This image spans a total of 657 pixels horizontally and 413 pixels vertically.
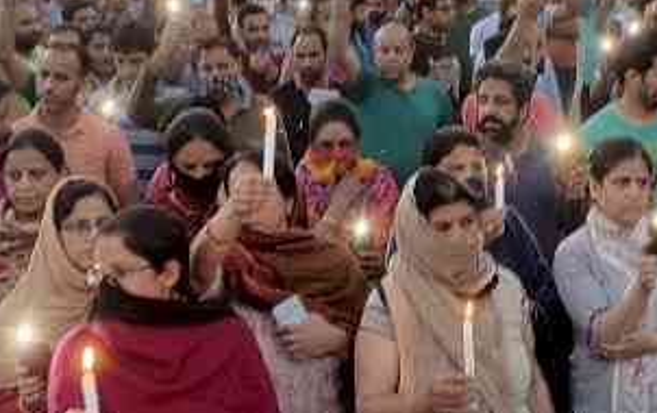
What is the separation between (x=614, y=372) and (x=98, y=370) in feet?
5.00

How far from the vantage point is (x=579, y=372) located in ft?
11.2

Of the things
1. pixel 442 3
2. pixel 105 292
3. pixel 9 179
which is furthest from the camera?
pixel 442 3

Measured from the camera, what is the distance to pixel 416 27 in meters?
7.58

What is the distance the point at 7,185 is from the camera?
376 cm

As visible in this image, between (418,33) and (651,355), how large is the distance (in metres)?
4.42

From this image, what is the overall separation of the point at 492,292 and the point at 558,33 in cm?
323

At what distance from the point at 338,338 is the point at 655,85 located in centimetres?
184

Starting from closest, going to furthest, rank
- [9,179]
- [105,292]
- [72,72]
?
[105,292]
[9,179]
[72,72]

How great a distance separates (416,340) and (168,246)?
0.68 meters

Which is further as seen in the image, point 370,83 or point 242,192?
point 370,83

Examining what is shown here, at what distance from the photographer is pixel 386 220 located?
4.03 metres

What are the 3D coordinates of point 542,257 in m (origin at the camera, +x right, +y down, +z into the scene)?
(0.72, 0.17, 3.74)

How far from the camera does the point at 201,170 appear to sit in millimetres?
3601

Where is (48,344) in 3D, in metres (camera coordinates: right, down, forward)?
(-0.74, 0.36, 3.08)

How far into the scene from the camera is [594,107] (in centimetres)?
560

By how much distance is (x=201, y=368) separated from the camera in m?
2.78

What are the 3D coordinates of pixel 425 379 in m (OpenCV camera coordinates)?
(0.25, 0.44, 2.90)

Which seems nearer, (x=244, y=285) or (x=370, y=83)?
(x=244, y=285)

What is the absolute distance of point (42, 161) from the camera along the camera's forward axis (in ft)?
12.2

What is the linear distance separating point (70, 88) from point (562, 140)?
1982 mm

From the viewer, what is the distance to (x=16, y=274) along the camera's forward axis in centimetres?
362

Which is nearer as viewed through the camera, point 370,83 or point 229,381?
point 229,381
